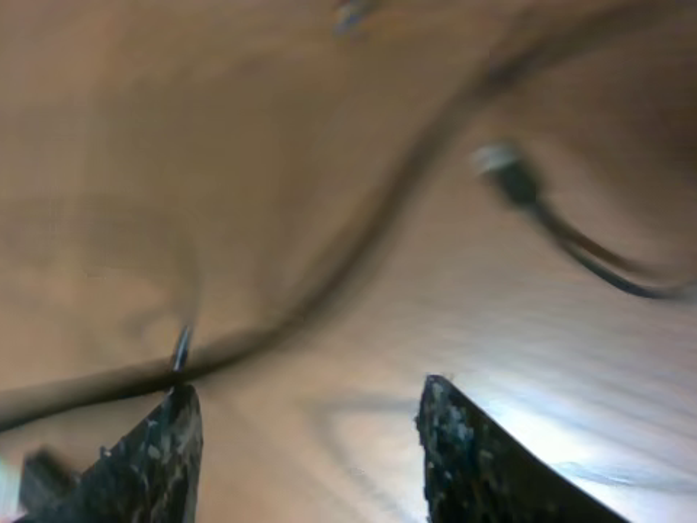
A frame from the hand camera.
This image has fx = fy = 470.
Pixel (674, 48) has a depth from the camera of 0.196 metres.
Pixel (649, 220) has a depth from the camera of 0.196 metres.
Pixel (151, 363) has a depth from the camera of 0.372 metres.
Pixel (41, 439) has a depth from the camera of 0.479 metres.
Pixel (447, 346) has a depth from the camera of 0.238 metres.
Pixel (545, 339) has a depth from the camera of 0.214 metres.
